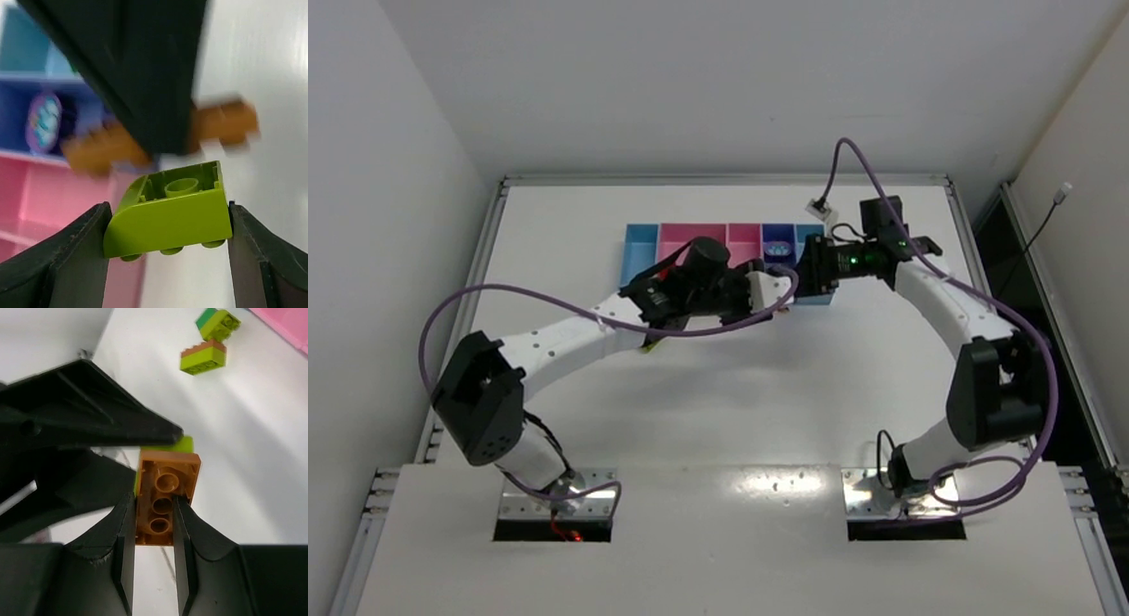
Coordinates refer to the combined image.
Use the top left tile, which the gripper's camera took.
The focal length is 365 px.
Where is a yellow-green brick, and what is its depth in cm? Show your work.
Location: (171, 209)
Endpoints: (109, 222), (226, 201)
Span in pixels = √((226 - 109)² + (222 - 201)²) = 119 px
True span ≈ 4.1 cm
Depth = focal length · true span / span in pixels = 365 · 4.1 / 119 = 12.6 cm
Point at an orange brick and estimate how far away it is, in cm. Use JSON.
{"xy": [223, 122], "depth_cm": 11.4}
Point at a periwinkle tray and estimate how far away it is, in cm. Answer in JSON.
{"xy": [4, 116], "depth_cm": 37.5}
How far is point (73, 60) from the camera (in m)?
0.095
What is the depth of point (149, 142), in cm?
10.8
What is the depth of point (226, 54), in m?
0.344
